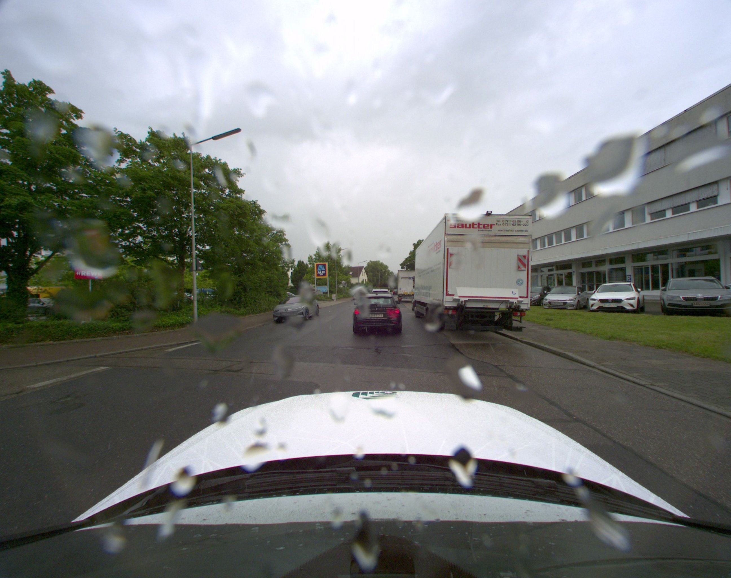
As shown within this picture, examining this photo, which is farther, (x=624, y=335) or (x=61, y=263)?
(x=61, y=263)

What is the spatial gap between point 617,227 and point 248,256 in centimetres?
3182

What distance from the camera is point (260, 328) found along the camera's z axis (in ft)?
39.8

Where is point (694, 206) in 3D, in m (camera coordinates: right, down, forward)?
(20.92, -5.16, 17.67)

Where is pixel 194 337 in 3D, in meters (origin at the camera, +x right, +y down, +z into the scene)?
(-6.54, 1.85, 10.14)

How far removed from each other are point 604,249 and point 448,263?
2186 centimetres

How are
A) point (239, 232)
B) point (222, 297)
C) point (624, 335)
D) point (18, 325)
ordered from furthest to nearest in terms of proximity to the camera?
point (239, 232) > point (222, 297) > point (18, 325) > point (624, 335)

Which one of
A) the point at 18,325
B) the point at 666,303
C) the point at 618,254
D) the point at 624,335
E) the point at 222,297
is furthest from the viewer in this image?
the point at 618,254

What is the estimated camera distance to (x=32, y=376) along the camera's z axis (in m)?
5.41

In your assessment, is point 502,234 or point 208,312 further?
point 208,312

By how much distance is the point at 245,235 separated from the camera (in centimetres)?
2149

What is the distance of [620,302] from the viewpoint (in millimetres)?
12426

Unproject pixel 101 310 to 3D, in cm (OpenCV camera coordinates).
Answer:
(-1033, 88, 1049)

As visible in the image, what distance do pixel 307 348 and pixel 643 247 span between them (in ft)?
78.8

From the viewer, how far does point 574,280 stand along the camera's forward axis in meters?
28.3

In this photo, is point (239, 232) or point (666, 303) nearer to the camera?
point (666, 303)

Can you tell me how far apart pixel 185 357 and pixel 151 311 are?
26.1 ft

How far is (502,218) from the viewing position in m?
8.11

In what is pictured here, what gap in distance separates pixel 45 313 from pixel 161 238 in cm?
757

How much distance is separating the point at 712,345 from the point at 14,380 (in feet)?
47.1

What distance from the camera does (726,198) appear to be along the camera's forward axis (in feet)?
52.8

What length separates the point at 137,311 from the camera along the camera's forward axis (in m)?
11.3

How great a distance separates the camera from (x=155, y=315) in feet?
39.1
